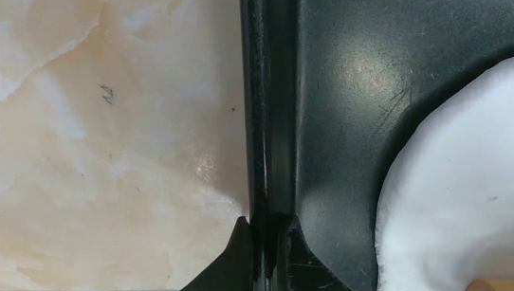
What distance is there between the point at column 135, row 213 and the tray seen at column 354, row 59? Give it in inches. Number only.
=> 3.9
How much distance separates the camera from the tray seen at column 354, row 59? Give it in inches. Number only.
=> 5.0
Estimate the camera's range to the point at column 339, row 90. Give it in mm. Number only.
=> 132
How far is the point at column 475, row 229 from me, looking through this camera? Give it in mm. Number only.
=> 144
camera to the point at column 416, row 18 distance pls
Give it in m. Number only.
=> 0.122
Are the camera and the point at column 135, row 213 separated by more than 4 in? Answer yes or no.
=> yes
